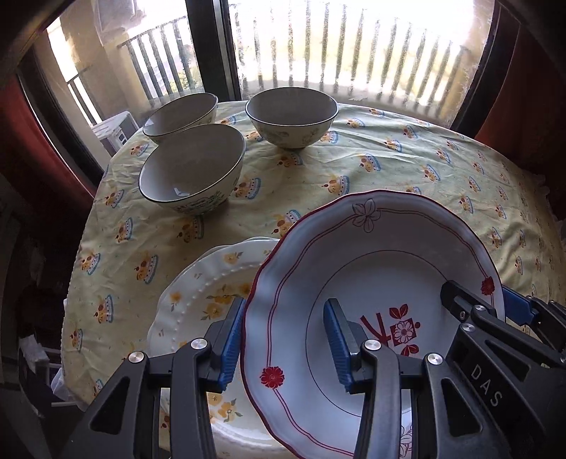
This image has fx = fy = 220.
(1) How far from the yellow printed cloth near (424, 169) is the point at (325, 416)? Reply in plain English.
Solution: 14.3 in or so.
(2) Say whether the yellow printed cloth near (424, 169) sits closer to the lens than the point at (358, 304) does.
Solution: no
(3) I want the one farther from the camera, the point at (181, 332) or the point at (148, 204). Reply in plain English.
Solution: I'd go with the point at (148, 204).
